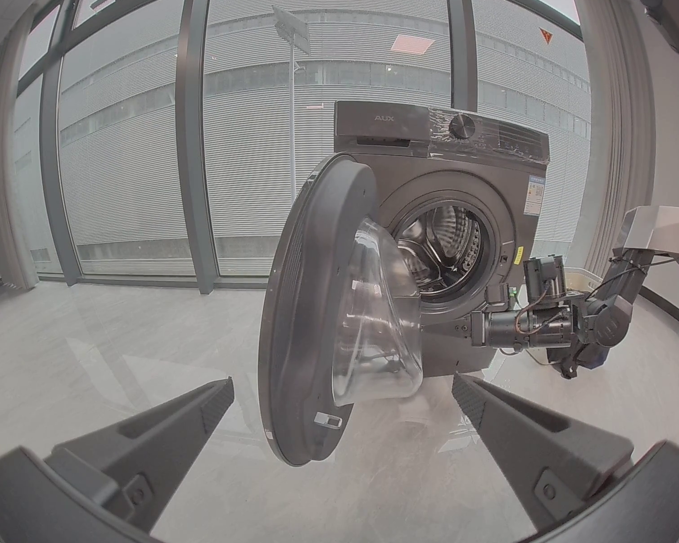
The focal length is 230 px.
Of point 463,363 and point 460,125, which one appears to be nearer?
point 460,125

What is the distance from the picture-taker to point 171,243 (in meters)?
1.306

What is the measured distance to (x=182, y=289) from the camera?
4.369ft

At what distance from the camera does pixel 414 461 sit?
1.639 ft

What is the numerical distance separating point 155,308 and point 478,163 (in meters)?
1.590

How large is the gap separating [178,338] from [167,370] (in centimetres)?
20.1

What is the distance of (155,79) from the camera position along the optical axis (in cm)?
89.2

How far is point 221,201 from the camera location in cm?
122.9

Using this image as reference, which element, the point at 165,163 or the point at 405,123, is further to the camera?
the point at 165,163

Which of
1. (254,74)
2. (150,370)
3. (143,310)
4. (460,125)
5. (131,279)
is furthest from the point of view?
(131,279)

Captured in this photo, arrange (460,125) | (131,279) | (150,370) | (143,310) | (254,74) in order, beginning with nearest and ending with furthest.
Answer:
(460,125)
(150,370)
(254,74)
(143,310)
(131,279)

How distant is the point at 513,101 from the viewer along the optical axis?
98.2 centimetres

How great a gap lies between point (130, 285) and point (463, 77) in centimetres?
244.5

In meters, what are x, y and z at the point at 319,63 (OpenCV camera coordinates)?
(-0.099, -1.068, 0.943)

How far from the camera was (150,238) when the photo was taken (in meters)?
1.288

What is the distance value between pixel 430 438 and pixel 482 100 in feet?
5.221

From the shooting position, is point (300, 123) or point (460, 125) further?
point (300, 123)

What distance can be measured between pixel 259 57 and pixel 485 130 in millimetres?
1205

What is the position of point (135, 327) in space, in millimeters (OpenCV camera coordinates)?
(-1027, 290, 936)

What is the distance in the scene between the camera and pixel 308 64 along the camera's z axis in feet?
3.099

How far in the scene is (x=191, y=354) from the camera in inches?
32.62

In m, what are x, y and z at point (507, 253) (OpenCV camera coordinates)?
(0.474, -0.047, 0.576)

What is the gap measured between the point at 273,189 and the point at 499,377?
1.371 meters
